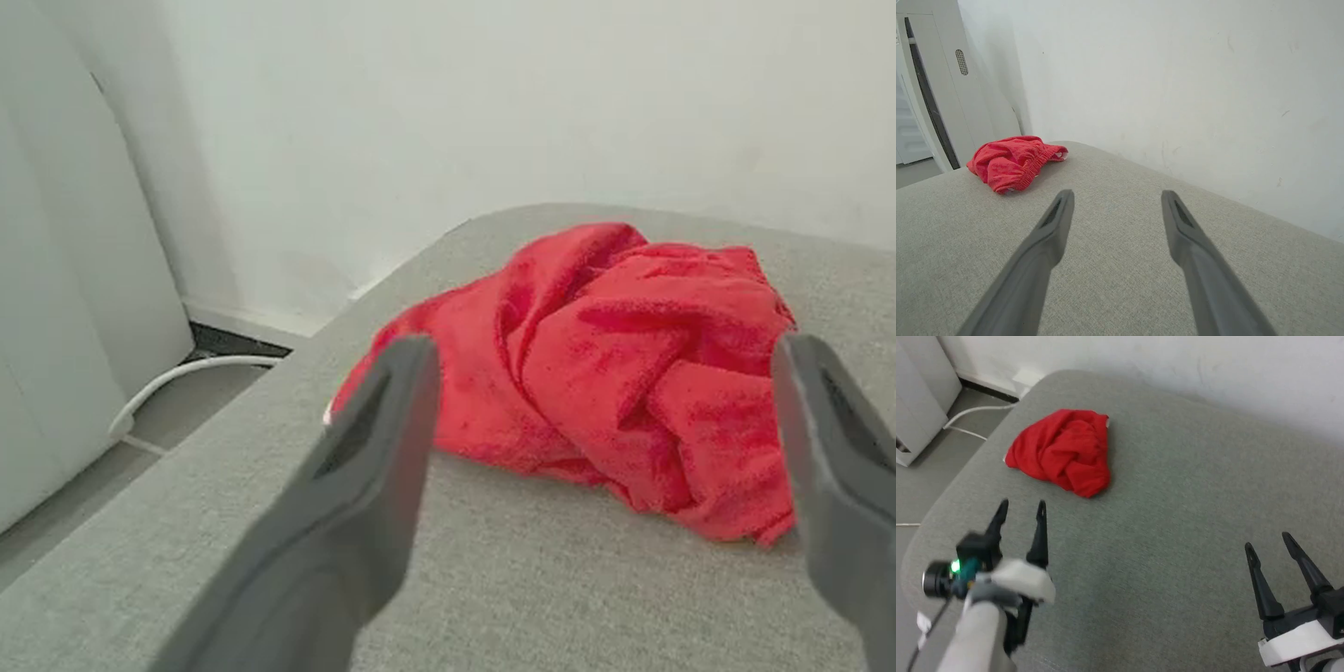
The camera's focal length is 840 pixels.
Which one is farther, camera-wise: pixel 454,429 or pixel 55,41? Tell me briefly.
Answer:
Pixel 55,41.
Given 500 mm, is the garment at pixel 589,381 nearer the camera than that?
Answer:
yes
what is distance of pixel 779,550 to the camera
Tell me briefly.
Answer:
Somewhere near 263 mm.
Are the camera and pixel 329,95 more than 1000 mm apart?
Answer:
no
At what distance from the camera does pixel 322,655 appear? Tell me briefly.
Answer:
About 77 mm.
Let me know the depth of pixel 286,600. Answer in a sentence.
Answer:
It's 75 mm away.
